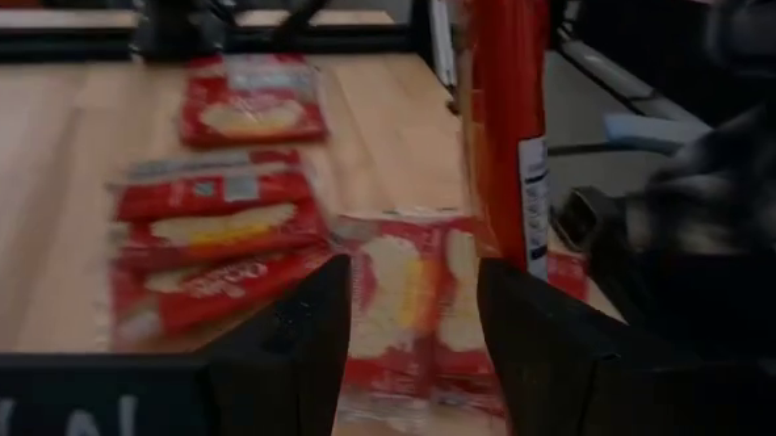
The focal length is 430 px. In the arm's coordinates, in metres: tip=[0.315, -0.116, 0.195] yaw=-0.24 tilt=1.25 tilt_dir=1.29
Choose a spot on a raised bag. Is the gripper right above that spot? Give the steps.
Raised bag: at (504, 120)
Where the gripper would land: below the image
Error right in the image ≈ 0.013 m
Error up in the image ≈ 0.014 m
Image right, in the arm's axes = (cos(yaw), sin(yaw)) = (cos(-0.24), sin(-0.24)) = (0.971, -0.238)
Image up, in the arm's axes = (-sin(yaw), cos(yaw)) = (0.238, 0.971)
Move = error right * image right + error up * image up = 0.013 * (0.971, -0.238) + 0.014 * (0.238, 0.971) = (0.016, 0.011) m
New position = tip + move = (0.315, -0.116) + (0.016, 0.011) = (0.331, -0.105) m
Distance to move = sqrt(0.016^2 + 0.011^2) = 0.019 m
Lined up (within 0.02 m)? 0.019 < 0.02, so yes
